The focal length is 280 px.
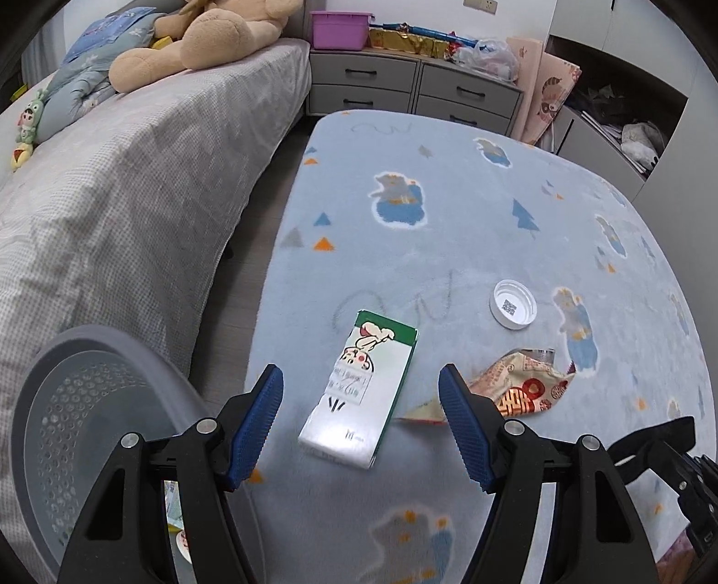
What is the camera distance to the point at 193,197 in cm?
45.4

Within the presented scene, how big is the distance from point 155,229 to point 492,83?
1294mm

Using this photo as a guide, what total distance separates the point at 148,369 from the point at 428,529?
18.4 centimetres

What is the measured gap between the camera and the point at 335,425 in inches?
4.81

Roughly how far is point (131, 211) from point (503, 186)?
1.655ft

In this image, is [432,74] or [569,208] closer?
[569,208]

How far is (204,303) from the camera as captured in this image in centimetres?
55.6

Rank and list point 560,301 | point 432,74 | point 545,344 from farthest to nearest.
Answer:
1. point 432,74
2. point 560,301
3. point 545,344

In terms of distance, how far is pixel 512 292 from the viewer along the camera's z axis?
20.5 cm

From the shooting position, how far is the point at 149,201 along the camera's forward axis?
13.16 inches

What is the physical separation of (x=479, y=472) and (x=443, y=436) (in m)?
0.090

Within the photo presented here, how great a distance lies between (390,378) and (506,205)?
0.252 m

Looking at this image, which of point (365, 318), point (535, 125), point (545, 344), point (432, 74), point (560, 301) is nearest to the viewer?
point (365, 318)

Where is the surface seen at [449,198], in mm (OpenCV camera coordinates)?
(92, -97, 271)

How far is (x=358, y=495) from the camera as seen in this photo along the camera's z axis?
0.125m

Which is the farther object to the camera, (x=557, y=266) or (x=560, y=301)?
(x=557, y=266)

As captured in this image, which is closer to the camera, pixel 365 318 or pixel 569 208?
pixel 365 318

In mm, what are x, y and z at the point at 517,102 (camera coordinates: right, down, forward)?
(701, -861, 902)

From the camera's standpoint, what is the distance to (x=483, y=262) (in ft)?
0.739

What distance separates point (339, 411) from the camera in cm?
12.6

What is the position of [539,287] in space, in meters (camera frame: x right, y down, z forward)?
(0.162, -0.006, 0.217)

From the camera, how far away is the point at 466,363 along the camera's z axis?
0.174m

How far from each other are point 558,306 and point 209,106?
653mm
